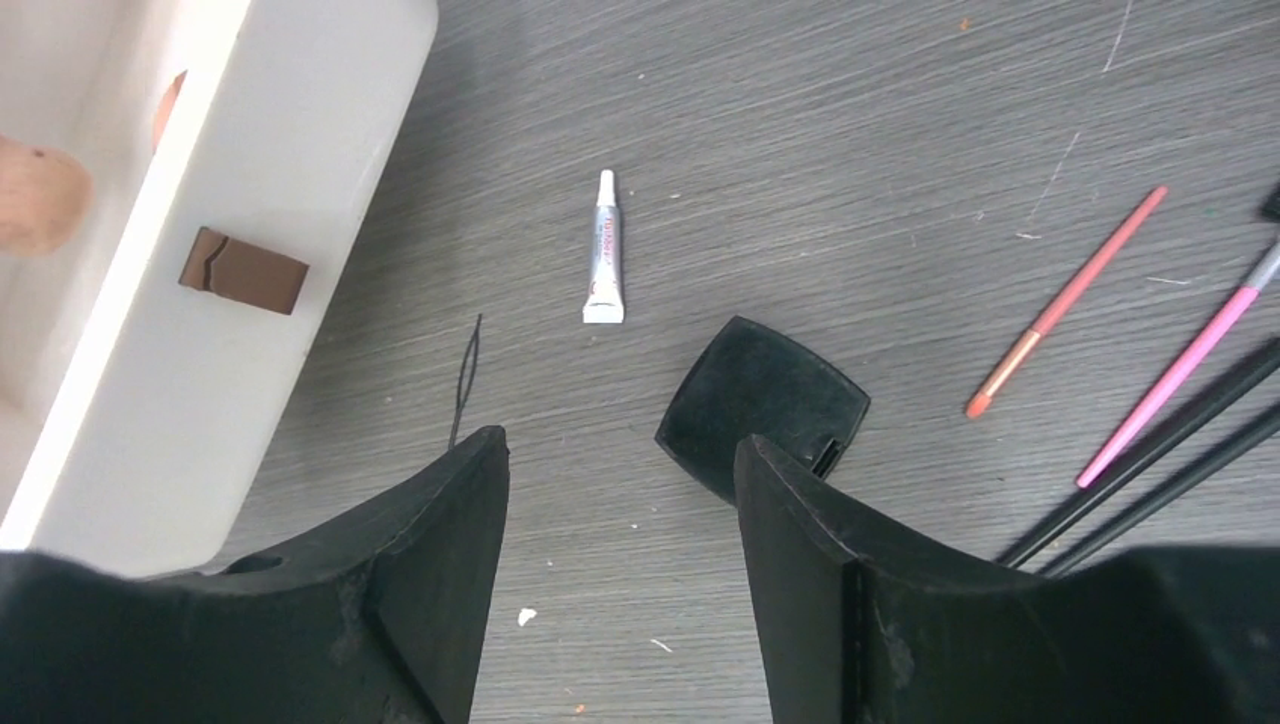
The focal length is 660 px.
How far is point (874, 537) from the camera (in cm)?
8.5
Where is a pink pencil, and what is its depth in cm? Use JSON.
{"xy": [1193, 355], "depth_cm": 22.0}
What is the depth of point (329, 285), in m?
0.261
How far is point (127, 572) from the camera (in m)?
0.236
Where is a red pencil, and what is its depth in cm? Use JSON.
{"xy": [1086, 275], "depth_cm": 23.5}
